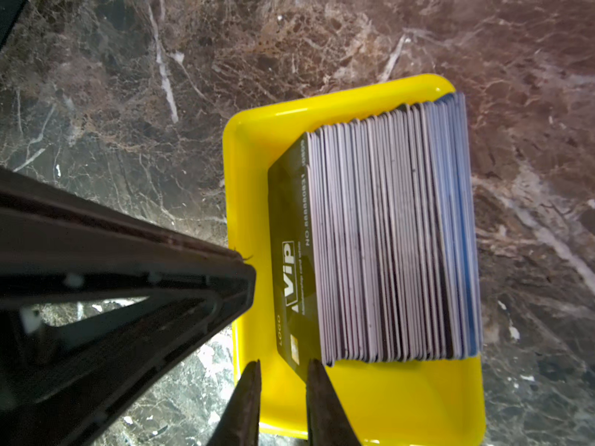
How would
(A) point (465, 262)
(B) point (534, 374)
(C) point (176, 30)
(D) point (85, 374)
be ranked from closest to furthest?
(D) point (85, 374), (A) point (465, 262), (B) point (534, 374), (C) point (176, 30)

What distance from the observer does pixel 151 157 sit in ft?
0.558

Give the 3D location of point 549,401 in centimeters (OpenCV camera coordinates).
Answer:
(11.7, 7.8, 12.1)

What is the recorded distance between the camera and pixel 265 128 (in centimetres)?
11.6

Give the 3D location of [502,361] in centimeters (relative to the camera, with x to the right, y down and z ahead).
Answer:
(9.9, 6.3, 12.6)

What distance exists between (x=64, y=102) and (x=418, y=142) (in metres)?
0.253

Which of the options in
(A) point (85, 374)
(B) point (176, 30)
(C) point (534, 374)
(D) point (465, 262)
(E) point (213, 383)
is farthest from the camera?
(B) point (176, 30)

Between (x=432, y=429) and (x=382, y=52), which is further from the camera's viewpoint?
(x=382, y=52)

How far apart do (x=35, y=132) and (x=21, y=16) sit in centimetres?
9.6

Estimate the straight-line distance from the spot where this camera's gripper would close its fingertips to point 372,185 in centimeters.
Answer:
7.5

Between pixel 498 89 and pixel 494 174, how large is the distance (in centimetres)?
4.0

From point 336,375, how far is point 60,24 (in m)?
0.310

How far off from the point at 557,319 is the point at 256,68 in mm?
202

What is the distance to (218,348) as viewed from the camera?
152mm

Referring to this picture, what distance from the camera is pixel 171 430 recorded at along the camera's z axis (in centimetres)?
15.5

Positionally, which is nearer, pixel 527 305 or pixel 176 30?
pixel 527 305

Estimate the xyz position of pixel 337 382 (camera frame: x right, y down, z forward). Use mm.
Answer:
(19, 71, 117)

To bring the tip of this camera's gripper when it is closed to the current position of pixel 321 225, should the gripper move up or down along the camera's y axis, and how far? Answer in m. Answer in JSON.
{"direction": "up", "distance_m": 0.053}

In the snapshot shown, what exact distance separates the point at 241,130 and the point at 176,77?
0.312ft

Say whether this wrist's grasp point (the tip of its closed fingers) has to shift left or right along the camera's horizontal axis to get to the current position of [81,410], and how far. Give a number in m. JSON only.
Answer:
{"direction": "left", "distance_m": 0.044}

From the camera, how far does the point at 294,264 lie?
109 millimetres

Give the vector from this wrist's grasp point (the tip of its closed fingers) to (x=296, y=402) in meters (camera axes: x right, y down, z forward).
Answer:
(0.006, 0.020, 0.014)

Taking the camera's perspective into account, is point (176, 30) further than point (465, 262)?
Yes

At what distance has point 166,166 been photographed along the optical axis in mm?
167

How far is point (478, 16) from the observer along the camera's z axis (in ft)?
0.451

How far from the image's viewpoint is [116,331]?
7.0 centimetres

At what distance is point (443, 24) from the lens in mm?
140
